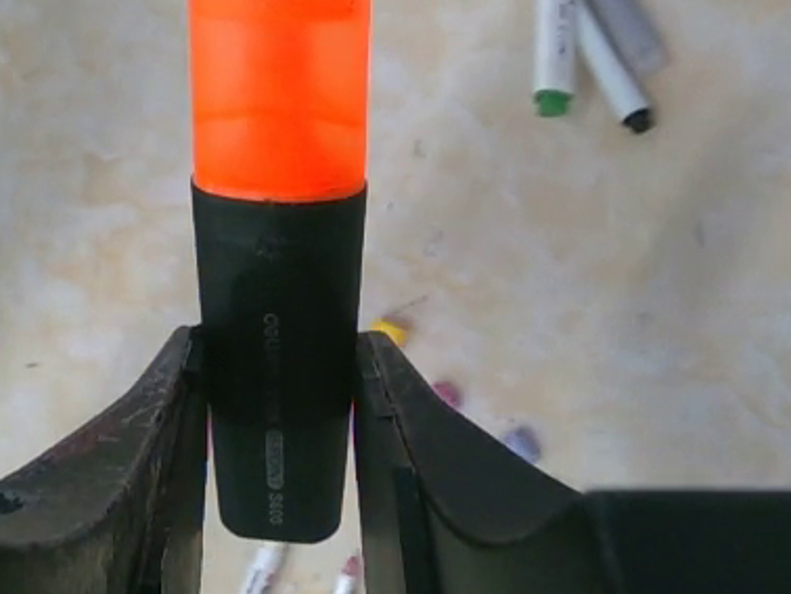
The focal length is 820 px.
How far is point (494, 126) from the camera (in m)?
0.30
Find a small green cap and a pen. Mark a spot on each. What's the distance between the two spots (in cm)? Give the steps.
Small green cap: at (553, 103), depth ≈ 27.2 cm
Pen: at (279, 32), depth ≈ 11.1 cm
Offset in the image plane ≈ 8.6 cm
Depth offset = 27.2 - 11.1 = 16.1 cm
Straight-line distance = √(offset in the image plane² + depth offset²) = √(8.6² + 16.1²) = 18.3 cm
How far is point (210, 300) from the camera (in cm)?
13.3
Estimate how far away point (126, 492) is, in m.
0.08
